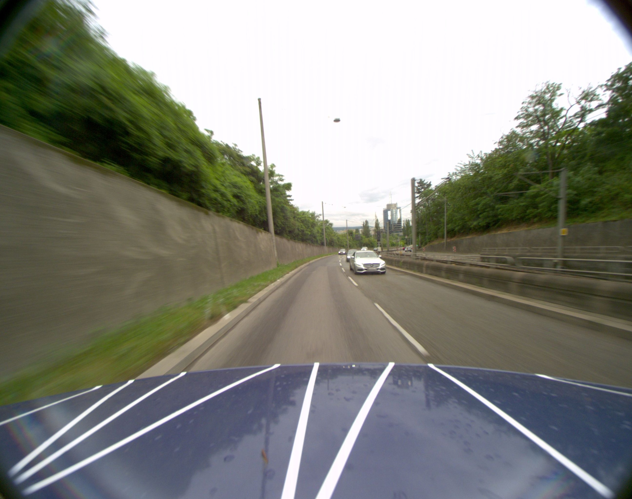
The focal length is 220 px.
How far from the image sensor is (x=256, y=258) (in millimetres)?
11596

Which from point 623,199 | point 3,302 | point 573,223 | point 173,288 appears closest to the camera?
point 3,302

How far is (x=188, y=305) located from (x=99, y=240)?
8.37 feet

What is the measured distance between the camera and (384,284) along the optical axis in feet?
33.6

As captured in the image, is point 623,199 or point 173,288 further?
point 623,199

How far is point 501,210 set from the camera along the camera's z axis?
30131 millimetres

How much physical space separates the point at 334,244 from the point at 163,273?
60.9m

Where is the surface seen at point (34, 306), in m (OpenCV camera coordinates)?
(-3.38, 0.65, 2.65)

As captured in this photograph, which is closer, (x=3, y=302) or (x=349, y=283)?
(x=3, y=302)

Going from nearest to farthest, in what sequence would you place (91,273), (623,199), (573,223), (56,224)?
(56,224), (91,273), (623,199), (573,223)

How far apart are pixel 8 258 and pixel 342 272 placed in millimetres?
14258

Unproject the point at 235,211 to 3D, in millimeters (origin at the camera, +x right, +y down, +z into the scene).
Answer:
(-4376, -2175, 11818)

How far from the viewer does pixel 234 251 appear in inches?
352

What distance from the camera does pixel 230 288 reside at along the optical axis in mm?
7876

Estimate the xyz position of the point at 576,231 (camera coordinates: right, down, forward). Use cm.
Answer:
(2368, -187, 2026)

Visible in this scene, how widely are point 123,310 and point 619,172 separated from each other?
124 ft

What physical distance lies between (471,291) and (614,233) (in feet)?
68.5

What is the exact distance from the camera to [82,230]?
3310 millimetres

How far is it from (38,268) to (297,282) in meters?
9.01

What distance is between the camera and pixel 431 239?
6201 cm

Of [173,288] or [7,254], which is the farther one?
[173,288]

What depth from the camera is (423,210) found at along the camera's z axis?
6698cm

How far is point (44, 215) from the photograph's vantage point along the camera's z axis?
2.89 meters
